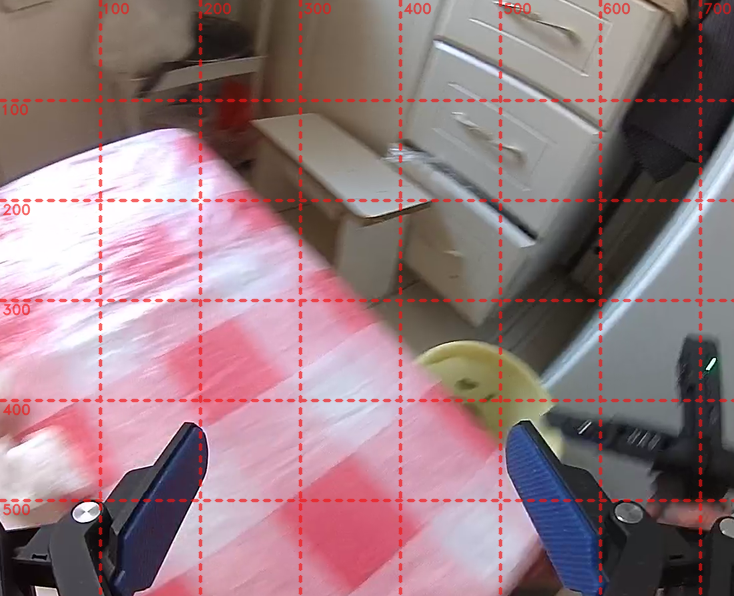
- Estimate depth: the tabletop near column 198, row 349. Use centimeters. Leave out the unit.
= 23.5
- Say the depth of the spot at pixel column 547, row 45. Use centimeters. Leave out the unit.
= 49.4
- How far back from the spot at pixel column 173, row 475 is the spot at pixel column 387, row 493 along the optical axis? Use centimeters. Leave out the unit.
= 11.6
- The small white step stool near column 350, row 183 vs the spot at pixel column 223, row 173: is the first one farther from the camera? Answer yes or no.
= Yes.
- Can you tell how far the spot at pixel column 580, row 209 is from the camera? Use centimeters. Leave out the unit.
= 68.4
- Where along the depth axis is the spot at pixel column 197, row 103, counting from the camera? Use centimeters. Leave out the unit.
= 98.9
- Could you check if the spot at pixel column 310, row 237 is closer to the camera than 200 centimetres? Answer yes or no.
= Yes.
